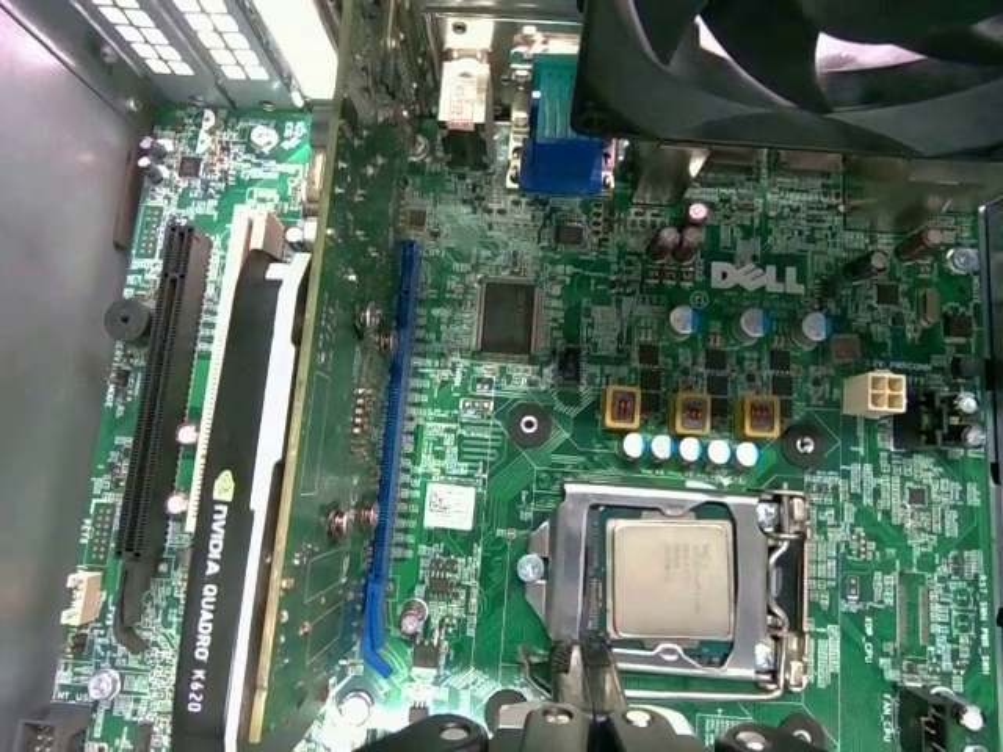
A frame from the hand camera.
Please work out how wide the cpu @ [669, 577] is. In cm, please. Approx. 3.2 cm
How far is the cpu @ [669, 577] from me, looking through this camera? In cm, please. Approx. 15.9 cm
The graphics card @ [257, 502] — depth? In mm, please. Approx. 97 mm
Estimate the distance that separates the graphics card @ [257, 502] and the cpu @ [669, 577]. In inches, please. Approx. 4.2 in
